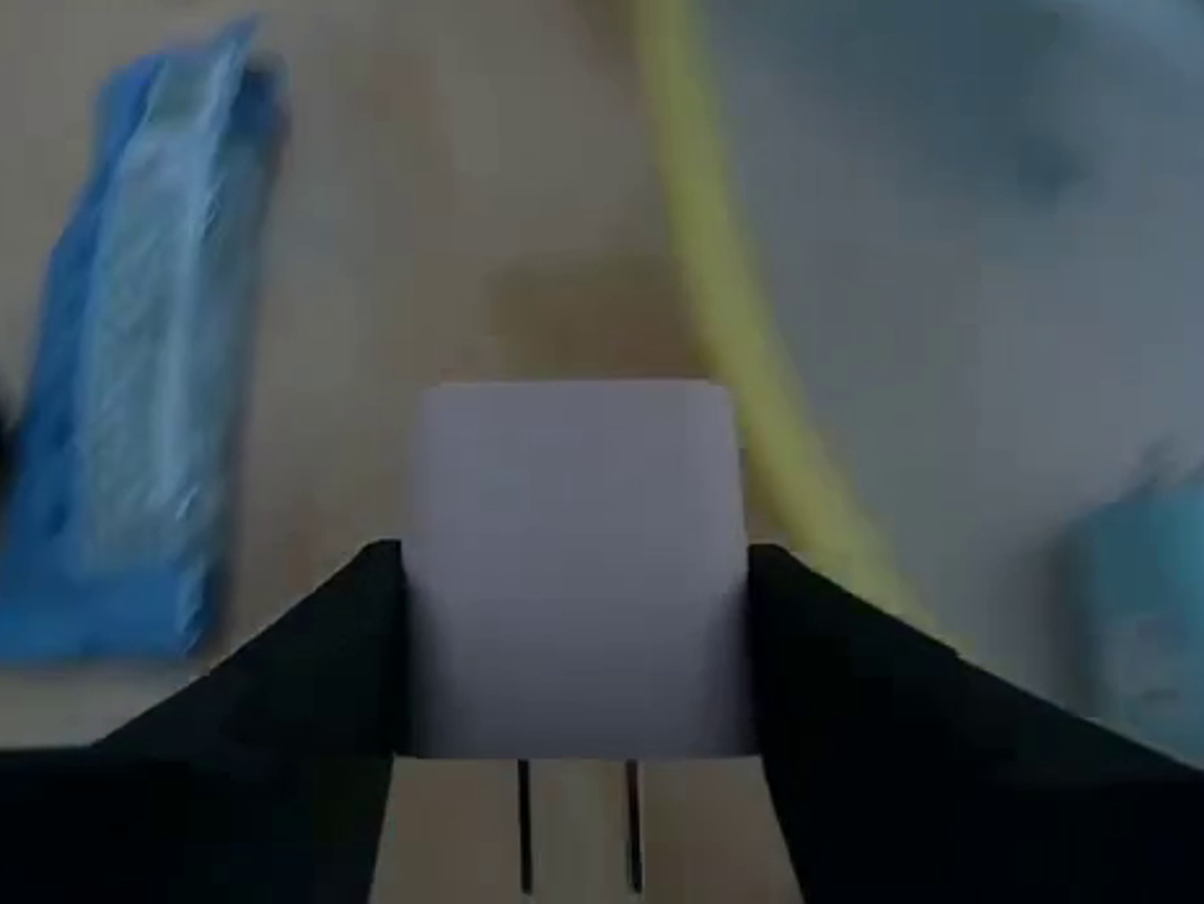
Question: Measure the width of the blue packet located at <107, 581> from the image.
A. 0.024 m B. 0.037 m C. 0.056 m D. 0.016 m
Answer: B.

Question: Along the viewing direction, how far away is the blue packet located at <107, 581>?
A. 0.070 m B. 0.133 m C. 0.251 m D. 0.473 m
Answer: B.

